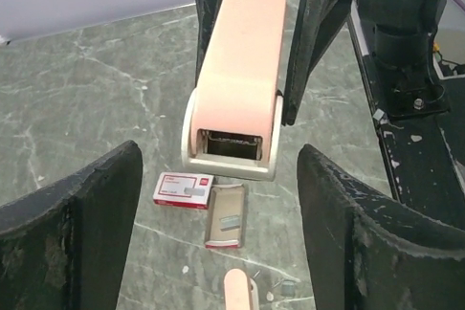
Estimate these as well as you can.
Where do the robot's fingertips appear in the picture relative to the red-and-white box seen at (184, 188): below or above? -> above
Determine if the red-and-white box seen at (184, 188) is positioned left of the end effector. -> yep
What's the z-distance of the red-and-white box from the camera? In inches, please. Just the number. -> 19.1
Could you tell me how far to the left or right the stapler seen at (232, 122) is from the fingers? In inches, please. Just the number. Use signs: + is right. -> 0.2
